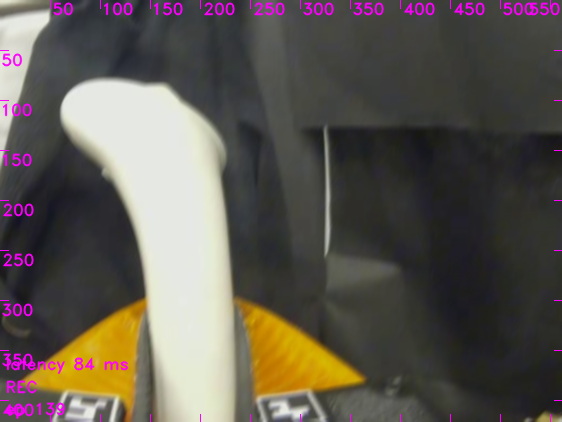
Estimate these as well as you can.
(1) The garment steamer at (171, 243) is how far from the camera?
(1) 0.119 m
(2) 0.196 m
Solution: (1)
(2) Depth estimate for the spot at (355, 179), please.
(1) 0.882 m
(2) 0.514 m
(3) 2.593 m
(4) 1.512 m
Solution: (1)
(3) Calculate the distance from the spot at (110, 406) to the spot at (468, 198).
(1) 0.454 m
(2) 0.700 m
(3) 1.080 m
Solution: (2)
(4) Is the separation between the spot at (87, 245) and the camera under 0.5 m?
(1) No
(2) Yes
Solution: (2)
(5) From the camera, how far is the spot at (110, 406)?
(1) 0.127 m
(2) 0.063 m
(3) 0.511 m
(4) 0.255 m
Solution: (2)
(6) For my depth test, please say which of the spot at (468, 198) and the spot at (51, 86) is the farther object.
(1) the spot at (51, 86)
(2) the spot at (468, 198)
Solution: (2)
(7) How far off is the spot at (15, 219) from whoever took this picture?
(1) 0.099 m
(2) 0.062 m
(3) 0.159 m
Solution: (3)
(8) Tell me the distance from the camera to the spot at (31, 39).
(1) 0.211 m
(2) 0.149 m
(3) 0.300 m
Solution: (2)
